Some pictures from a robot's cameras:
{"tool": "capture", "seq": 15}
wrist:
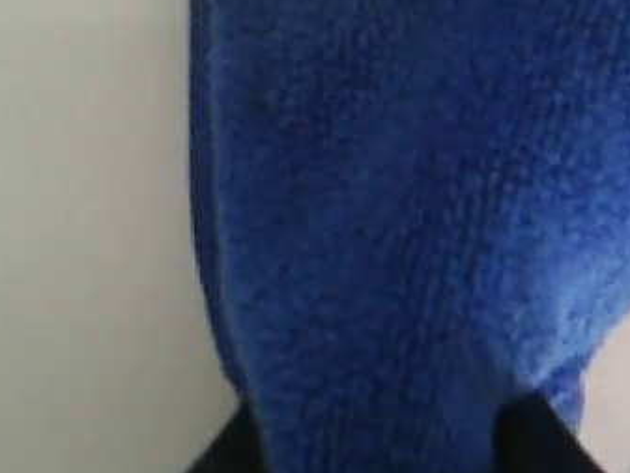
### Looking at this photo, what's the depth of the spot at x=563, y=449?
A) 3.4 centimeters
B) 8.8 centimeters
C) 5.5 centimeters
B

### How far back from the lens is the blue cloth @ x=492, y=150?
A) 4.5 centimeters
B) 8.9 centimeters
B

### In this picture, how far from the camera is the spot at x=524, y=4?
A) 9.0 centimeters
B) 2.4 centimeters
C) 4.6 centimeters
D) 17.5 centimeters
A

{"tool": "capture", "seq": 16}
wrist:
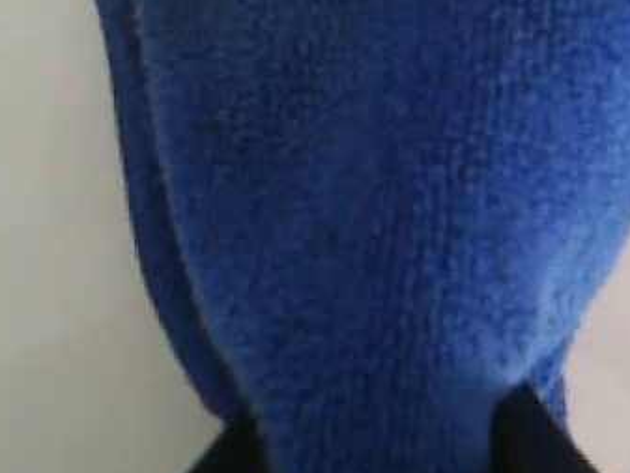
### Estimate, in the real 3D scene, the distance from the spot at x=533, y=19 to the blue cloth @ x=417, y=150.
1.8 centimeters.

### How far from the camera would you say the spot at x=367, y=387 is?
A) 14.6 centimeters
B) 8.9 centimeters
B

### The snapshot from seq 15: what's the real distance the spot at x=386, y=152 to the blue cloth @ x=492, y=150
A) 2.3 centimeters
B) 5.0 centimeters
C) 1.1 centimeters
C

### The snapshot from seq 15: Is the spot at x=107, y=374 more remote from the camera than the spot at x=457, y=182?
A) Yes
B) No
A

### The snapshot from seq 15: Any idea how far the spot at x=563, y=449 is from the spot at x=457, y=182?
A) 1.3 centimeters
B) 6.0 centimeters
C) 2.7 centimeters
C

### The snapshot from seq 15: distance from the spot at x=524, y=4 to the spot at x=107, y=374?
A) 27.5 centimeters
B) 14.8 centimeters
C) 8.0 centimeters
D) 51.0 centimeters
C

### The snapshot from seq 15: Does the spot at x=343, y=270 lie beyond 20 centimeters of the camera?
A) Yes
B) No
B

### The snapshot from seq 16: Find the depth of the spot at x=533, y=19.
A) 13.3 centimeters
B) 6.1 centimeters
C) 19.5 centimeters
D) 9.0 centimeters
D

